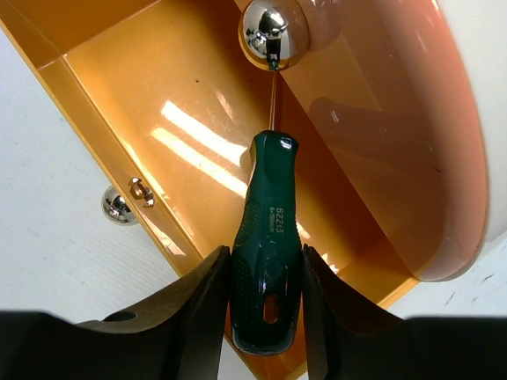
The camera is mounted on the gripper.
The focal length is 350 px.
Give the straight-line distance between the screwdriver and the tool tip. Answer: Approx. 1.6 cm
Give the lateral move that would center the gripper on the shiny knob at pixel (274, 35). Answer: 0.4 cm to the right
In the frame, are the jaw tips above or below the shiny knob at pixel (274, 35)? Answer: Below
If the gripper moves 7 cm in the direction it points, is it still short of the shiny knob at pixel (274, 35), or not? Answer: No
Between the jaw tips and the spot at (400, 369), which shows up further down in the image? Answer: The spot at (400, 369)
